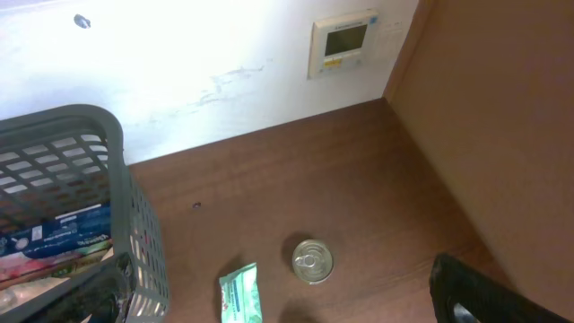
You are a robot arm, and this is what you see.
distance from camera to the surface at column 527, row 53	41.1 cm
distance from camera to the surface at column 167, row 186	63.1 cm
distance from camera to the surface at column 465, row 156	57.1 cm
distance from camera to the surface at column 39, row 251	45.8 cm
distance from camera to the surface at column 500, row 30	43.8 cm
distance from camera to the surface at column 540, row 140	42.6 cm
